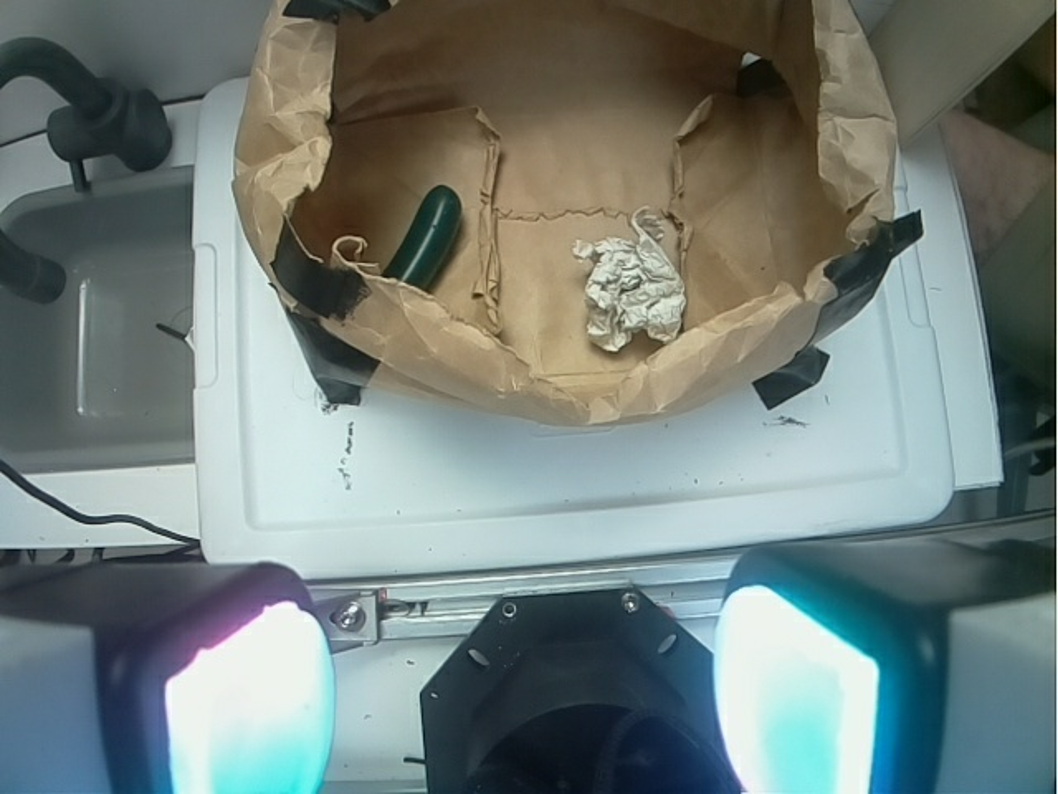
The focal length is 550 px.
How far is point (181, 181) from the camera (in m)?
0.337
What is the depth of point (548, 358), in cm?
29.6
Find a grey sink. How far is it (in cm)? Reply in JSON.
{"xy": [90, 316], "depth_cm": 39.3}
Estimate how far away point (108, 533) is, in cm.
31.7
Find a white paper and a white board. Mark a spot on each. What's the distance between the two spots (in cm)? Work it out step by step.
White paper: pixel (630, 290), depth ≈ 26.8 cm
White board: pixel (579, 480), depth ≈ 29.1 cm
Offset across the image ≈ 9.9 cm
Depth offset = 29.1 - 26.8 = 2.3 cm
Distance = √(offset across the image² + depth offset²) = √(9.9² + 2.3²) = 10.2 cm
